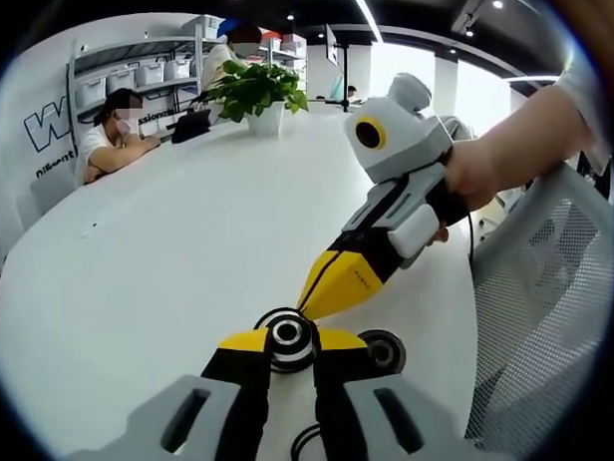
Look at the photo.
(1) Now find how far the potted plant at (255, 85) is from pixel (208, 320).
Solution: 0.704 m.
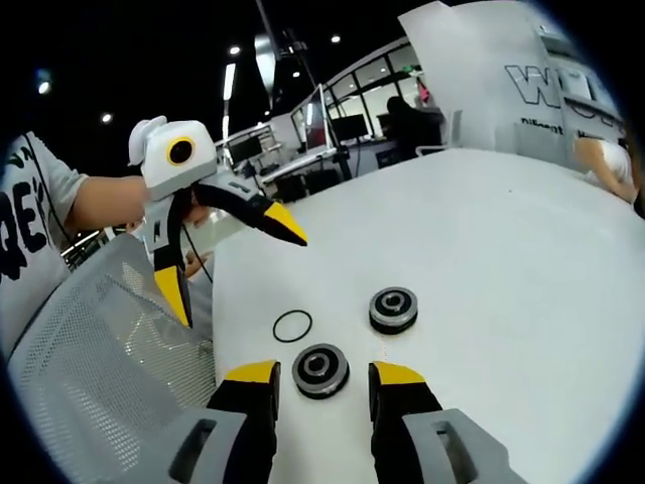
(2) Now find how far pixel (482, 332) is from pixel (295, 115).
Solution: 5.389 m.
